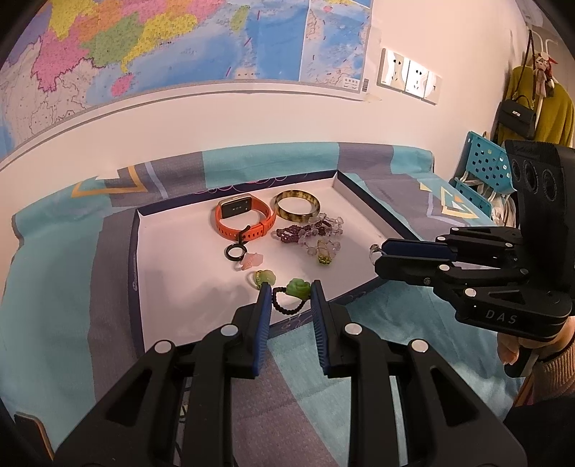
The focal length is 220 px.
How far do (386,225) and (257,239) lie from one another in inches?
6.59

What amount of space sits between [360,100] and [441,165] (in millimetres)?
490

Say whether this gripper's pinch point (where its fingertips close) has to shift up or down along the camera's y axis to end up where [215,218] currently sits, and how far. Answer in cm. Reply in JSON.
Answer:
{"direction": "up", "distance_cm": 4.9}

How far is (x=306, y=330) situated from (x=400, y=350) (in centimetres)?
11.5

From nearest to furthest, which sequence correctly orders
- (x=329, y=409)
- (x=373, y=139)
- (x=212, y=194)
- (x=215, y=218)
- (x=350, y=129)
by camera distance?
(x=329, y=409) → (x=215, y=218) → (x=212, y=194) → (x=350, y=129) → (x=373, y=139)

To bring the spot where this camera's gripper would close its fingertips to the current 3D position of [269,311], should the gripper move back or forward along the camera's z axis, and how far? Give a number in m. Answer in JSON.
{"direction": "back", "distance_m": 0.029}

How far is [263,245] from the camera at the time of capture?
239 mm

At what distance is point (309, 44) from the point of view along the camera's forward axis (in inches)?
10.31

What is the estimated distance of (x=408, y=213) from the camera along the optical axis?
31.9 centimetres

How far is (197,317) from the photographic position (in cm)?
16.8

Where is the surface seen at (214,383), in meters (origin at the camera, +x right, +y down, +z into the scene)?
(-0.022, 0.045, 0.052)

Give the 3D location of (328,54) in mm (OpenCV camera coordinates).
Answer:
(68, -303, 284)

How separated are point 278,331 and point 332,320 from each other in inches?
3.36

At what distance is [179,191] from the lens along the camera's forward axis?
1.045 feet

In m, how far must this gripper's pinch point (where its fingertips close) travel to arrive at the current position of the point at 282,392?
0.085

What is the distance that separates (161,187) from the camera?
30.2cm

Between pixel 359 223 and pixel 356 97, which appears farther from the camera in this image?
pixel 356 97

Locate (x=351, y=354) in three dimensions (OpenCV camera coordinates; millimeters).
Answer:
(23, 44, 68)

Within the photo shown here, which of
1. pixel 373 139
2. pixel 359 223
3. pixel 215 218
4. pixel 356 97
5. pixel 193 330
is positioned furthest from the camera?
pixel 373 139

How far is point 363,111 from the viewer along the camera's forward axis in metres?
0.389

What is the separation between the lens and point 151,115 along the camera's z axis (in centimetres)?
24.3

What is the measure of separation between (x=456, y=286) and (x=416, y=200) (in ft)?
1.003

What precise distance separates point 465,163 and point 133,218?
105.6 cm

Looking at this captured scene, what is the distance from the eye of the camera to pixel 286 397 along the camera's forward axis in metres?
0.129

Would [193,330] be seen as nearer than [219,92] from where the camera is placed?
Yes

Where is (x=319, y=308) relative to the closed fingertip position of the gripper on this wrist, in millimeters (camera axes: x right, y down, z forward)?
(14, 0, -36)

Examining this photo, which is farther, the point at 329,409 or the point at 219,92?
the point at 219,92
